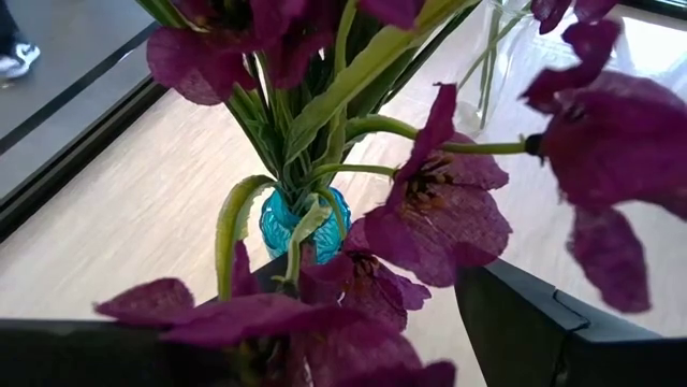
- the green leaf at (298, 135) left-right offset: Left 2.3 cm.
